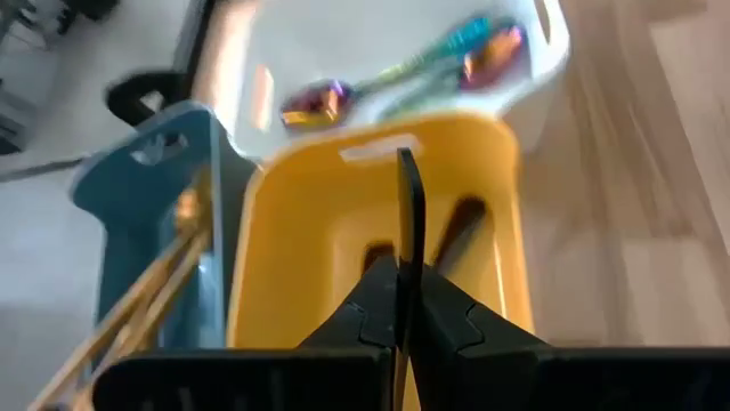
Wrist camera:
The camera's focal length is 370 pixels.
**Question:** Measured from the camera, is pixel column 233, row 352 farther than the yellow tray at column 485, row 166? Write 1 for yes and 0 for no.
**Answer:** 0

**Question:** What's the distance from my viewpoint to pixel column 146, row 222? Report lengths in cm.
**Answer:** That's 31.5 centimeters.

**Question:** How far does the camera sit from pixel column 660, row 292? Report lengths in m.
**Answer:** Close to 0.188 meters.

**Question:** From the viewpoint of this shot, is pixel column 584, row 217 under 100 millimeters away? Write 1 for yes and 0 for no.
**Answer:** 0

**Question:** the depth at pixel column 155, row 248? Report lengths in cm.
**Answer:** Pixel column 155, row 248 sits about 32.0 centimeters away.

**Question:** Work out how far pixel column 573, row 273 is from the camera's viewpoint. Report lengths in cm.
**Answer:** The depth is 20.6 centimeters.

